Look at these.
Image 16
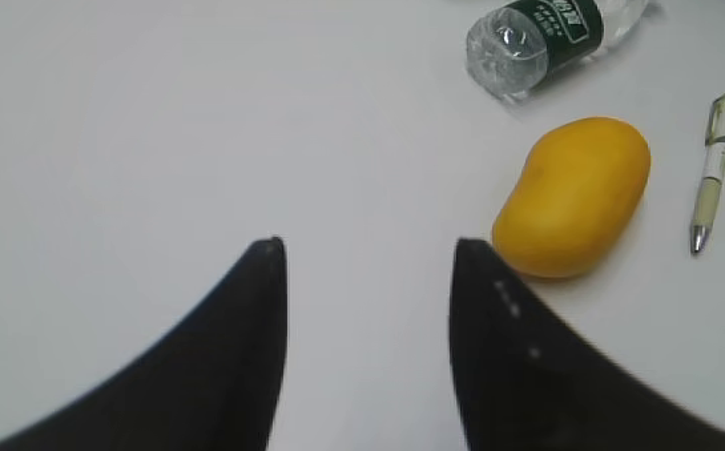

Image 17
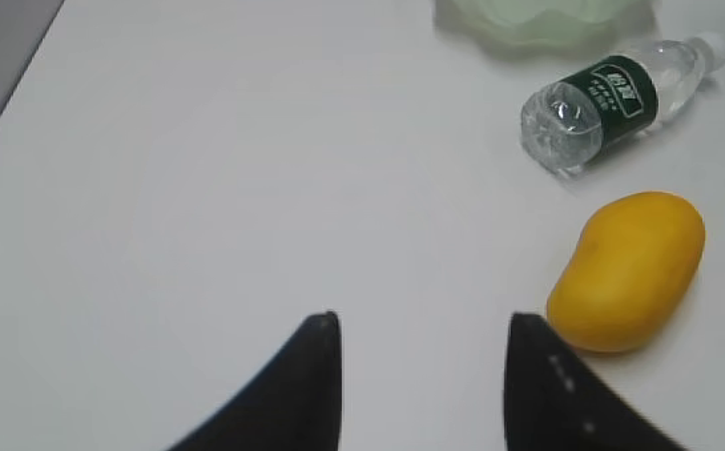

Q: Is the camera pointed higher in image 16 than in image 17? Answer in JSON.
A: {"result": "no"}
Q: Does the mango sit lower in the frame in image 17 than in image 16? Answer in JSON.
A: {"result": "yes"}
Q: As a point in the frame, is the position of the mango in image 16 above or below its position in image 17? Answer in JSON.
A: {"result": "above"}
